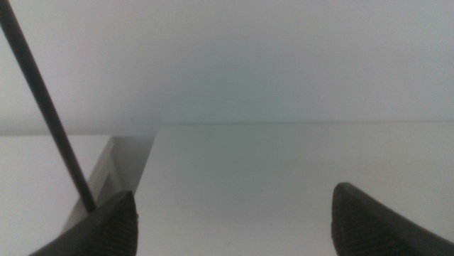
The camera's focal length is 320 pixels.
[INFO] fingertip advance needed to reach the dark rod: 27.7 centimetres
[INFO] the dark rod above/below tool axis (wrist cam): up: 5.1 centimetres
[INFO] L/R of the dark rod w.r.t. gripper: left
